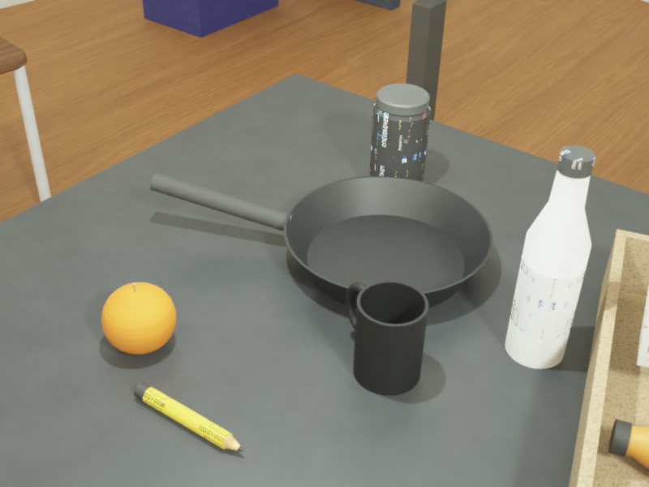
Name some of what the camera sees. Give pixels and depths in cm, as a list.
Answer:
- bottle (552, 267): 77.0 cm
- marker (186, 417): 76.1 cm

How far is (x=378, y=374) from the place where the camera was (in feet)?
2.604

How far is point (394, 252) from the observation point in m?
0.994

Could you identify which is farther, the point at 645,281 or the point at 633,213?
the point at 633,213

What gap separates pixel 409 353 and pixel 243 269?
265 mm

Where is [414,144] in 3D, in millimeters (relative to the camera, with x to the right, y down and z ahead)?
(114, -124, 1046)

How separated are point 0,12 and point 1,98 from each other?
82.8cm

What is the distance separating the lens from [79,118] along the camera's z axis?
2659mm

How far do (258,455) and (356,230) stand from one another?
36.4 centimetres

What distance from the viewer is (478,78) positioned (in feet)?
9.755

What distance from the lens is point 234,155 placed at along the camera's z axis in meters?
1.183

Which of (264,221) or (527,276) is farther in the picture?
(264,221)

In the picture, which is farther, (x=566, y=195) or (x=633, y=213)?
(x=633, y=213)

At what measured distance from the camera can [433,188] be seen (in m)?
1.040

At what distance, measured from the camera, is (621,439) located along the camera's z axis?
2.342ft

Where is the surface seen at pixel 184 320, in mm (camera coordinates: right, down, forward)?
(-150, 82, 892)

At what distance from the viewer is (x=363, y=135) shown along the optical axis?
48.73 inches

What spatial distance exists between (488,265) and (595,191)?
0.242 meters
